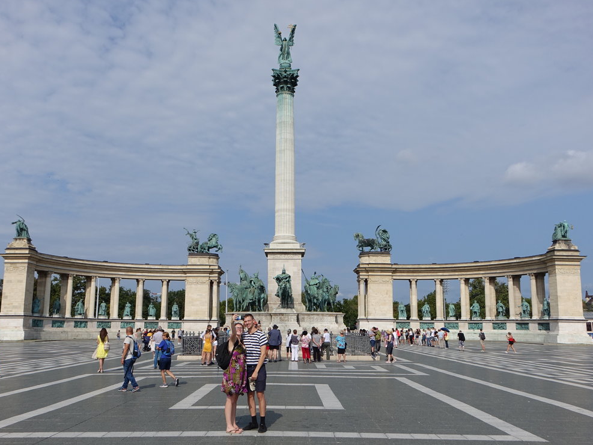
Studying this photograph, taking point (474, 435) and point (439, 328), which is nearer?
point (474, 435)

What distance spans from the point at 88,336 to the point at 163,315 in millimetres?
10720

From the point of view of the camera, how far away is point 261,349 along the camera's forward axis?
391 inches

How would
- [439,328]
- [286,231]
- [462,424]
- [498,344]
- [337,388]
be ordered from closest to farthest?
1. [462,424]
2. [337,388]
3. [286,231]
4. [498,344]
5. [439,328]

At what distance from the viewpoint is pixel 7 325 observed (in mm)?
60129

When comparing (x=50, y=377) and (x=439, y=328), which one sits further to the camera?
(x=439, y=328)

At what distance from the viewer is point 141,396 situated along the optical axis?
14.5 metres

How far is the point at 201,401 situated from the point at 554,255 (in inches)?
2394

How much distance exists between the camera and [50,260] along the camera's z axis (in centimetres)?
6767

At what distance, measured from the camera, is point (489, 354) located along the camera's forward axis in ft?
125

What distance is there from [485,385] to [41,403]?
563 inches

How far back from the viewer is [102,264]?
73.1 m

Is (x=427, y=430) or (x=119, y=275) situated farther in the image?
(x=119, y=275)

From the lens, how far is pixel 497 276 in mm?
75053

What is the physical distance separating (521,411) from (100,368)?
15969 mm

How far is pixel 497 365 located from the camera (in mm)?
27273

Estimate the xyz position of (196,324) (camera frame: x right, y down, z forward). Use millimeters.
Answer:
(-14221, 14541, 72693)

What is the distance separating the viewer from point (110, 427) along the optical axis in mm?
10039

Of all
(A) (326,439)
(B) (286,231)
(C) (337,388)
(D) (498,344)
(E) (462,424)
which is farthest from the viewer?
(D) (498,344)

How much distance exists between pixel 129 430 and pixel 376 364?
64.1ft

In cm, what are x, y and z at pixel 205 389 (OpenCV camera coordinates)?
(-291, 531, 1620)

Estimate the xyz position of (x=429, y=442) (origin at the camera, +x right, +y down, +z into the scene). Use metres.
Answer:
(2.35, 3.90, 9.11)

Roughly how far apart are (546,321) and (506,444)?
61.3 metres
